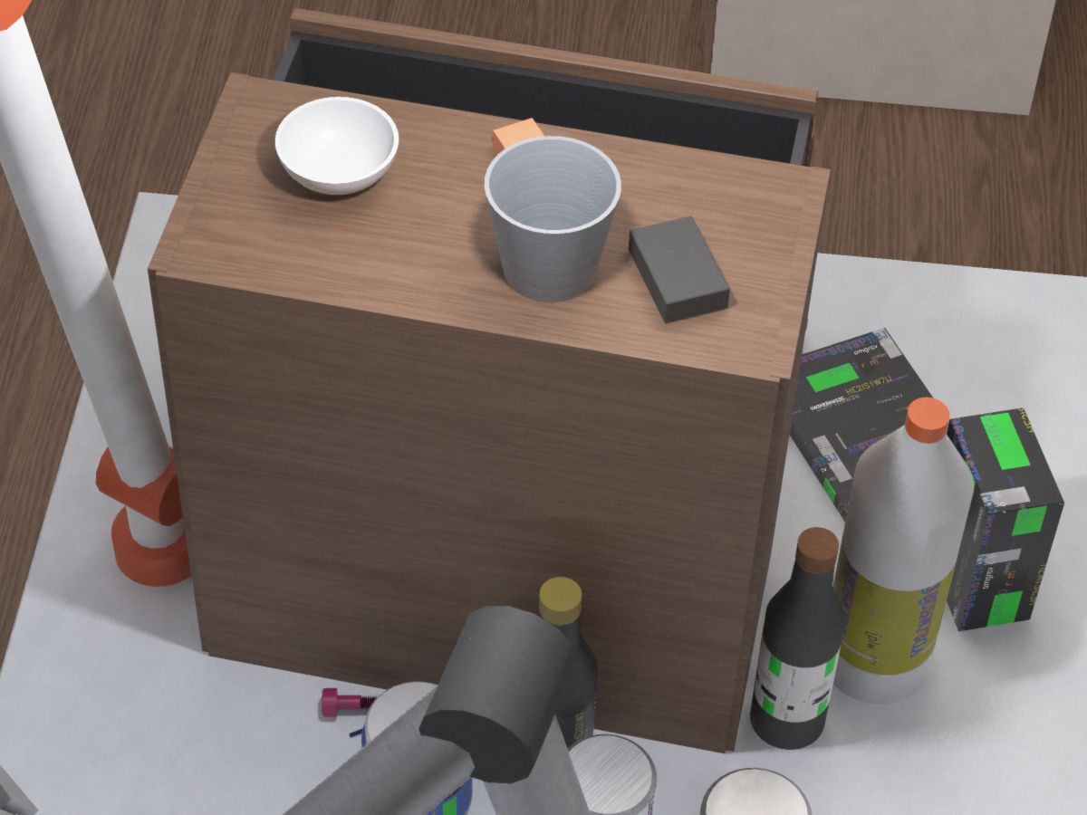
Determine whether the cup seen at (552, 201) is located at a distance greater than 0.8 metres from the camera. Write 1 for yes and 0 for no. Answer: 1
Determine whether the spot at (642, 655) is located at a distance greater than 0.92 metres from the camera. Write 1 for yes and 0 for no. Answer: 1
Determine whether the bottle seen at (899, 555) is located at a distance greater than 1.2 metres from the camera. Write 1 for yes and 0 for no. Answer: 1
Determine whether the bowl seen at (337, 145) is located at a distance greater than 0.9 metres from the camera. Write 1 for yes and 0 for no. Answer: 1
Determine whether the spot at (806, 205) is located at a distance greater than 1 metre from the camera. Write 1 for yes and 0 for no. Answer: 1
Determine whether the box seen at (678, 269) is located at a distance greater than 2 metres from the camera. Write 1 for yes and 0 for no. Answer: 0
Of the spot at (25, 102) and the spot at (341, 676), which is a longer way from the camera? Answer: the spot at (341, 676)
